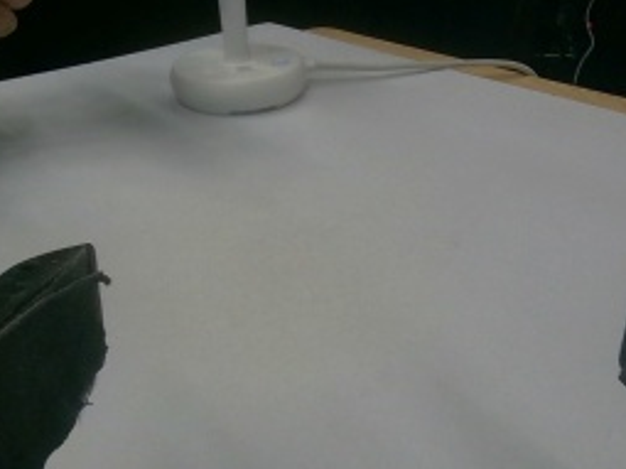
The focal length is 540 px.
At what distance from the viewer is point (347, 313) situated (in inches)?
9.32

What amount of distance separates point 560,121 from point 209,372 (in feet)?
1.113

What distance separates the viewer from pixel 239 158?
14.56 inches

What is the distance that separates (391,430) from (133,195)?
0.219 meters

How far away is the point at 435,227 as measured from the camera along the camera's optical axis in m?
0.293

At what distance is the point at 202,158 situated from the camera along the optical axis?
0.371 m

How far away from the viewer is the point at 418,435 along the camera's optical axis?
0.184 metres

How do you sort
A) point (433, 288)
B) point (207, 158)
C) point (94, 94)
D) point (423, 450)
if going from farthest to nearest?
1. point (94, 94)
2. point (207, 158)
3. point (433, 288)
4. point (423, 450)

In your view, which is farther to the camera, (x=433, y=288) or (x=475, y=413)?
(x=433, y=288)

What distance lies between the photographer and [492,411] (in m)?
0.192

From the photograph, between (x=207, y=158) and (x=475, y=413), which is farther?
(x=207, y=158)

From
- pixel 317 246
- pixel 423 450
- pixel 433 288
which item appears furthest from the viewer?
pixel 317 246

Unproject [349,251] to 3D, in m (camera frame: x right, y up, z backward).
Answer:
(0.019, -0.009, -0.276)

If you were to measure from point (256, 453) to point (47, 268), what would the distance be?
0.123m

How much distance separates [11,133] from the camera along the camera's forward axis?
41.3cm

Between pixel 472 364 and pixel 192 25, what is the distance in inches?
27.32

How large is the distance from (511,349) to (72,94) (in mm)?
441

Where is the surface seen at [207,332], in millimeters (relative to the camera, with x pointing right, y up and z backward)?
(-45, -42, -227)

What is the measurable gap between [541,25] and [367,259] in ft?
5.526

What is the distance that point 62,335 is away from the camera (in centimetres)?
7.7

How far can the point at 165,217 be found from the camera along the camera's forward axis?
0.306 m

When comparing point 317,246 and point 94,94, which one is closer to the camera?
point 317,246

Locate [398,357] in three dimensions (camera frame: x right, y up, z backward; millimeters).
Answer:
(34, -49, -214)
